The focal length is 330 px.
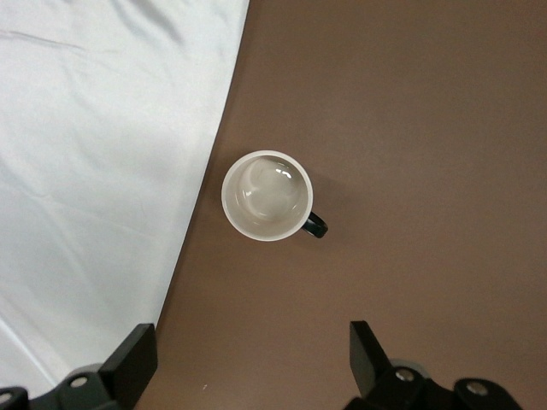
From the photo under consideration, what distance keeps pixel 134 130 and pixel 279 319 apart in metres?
0.315

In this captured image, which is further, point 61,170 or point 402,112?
point 61,170

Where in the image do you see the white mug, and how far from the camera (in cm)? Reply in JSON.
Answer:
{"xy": [265, 196], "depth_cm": 42.4}

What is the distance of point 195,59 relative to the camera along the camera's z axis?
403 millimetres

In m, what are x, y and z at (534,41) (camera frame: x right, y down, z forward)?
(0.299, -0.190, 0.379)

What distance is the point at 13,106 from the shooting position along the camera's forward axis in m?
0.426

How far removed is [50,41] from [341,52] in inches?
14.24

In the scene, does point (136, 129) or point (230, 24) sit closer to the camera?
point (230, 24)

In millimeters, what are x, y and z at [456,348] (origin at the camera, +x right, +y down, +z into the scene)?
(243, 190, 438)

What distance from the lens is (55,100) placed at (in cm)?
42.2

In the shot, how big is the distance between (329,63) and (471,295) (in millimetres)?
346

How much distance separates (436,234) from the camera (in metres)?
0.418

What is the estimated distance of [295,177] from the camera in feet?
1.373

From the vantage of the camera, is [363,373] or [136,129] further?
[136,129]

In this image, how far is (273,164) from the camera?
16.44 inches

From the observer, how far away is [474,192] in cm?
40.8

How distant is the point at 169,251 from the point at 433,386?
15.28 inches

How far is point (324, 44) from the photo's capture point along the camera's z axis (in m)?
0.394
